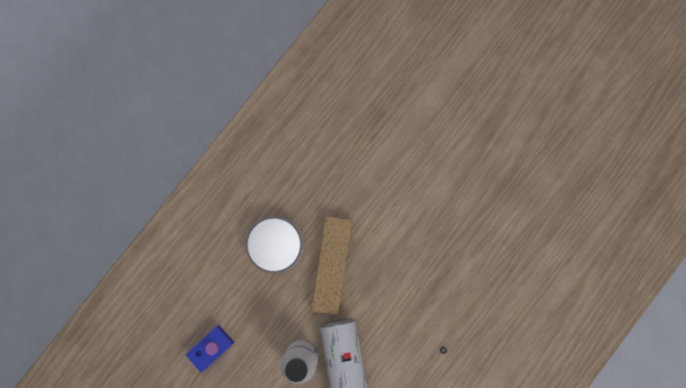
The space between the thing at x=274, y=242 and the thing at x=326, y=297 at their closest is 27mm.
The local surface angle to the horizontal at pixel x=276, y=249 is 0 degrees.
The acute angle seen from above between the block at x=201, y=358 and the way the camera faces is 48 degrees.
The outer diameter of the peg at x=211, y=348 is 18mm.
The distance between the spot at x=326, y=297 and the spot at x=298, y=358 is 130mm.
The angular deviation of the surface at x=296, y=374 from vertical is 90 degrees.
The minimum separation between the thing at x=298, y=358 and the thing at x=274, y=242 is 105mm.
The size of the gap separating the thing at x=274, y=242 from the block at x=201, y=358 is 105mm.
